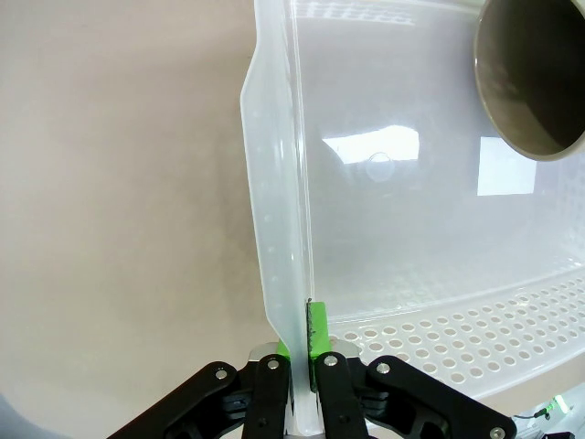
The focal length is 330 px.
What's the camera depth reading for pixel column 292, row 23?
Approx. 15.3 centimeters
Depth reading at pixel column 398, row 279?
Approx. 21.2 centimeters
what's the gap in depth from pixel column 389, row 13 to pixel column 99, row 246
Approx. 2.8 centimeters
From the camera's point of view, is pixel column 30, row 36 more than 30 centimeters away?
Nope
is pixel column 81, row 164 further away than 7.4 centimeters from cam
Yep
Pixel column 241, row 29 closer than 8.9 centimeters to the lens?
Nope
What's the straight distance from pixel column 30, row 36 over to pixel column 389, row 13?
Approx. 21.4 centimeters
